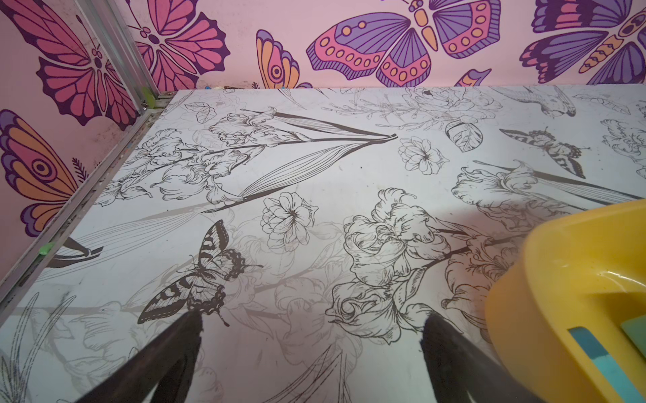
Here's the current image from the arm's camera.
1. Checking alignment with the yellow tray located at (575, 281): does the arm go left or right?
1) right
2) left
1
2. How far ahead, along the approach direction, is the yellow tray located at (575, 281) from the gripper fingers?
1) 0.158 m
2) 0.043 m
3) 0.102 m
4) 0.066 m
4
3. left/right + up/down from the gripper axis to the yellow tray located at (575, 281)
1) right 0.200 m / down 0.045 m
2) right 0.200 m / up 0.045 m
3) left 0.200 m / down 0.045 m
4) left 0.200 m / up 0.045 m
1
